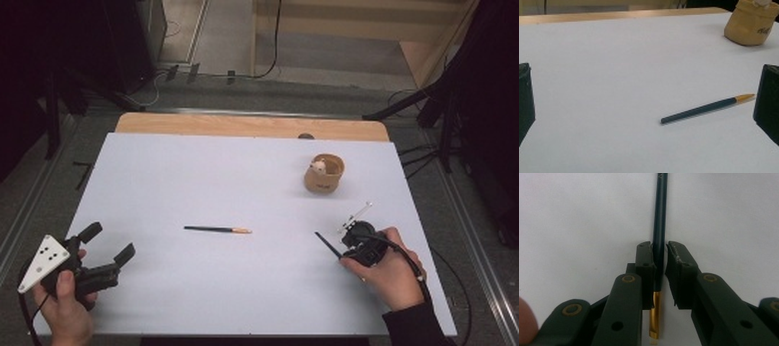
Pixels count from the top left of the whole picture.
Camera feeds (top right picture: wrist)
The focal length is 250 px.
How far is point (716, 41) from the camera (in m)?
0.47
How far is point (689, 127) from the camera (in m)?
0.25
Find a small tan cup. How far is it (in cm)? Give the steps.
Location: (749, 22)
Endpoints: (735, 7), (772, 25)
Size in the image = sqrt((772 - 735)**2 + (25 - 7)**2) = 41 px
Physical size ~ 7.2 cm
Distance = focal length * physical size / size in the image = 250 * 7.2 / 41 = 43.9 cm
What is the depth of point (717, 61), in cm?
39.7
